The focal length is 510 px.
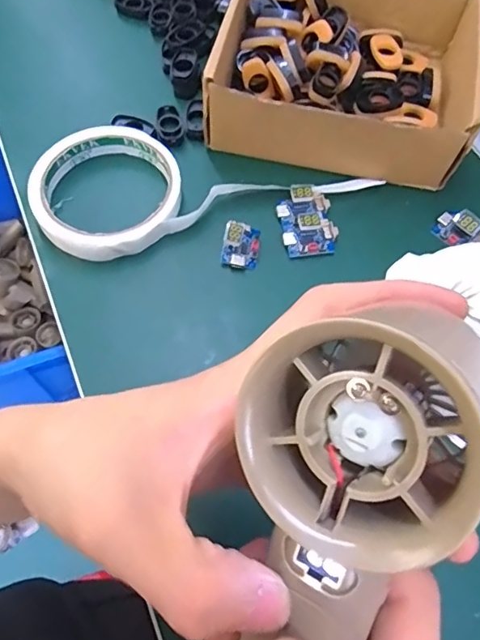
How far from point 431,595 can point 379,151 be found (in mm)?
254

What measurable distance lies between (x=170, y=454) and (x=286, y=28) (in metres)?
0.32

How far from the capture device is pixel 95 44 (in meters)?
0.48

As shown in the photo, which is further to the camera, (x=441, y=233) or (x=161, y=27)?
(x=161, y=27)

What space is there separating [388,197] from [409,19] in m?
0.15

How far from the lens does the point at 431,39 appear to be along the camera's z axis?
38.3 cm

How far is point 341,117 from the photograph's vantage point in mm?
302

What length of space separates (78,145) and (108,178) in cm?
2.9

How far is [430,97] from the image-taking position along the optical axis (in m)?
0.36

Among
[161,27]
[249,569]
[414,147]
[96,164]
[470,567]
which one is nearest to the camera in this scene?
[249,569]

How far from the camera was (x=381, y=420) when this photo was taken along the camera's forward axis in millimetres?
123

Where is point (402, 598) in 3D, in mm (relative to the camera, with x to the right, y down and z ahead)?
(46, 78, 145)

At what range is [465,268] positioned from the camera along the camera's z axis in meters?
0.29

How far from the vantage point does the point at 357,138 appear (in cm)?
31.3

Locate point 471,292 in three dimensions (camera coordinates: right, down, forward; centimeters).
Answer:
(12.9, -1.5, 28.4)

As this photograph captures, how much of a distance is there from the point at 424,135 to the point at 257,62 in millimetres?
123

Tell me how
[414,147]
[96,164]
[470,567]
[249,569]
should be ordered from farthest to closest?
[96,164], [414,147], [470,567], [249,569]

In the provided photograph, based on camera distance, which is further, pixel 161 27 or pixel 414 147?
pixel 161 27

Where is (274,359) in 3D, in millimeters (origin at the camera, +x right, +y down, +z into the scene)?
(9, 10, 128)

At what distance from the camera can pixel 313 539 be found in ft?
0.40

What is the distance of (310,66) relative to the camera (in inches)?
13.82

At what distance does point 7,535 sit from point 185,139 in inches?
10.35
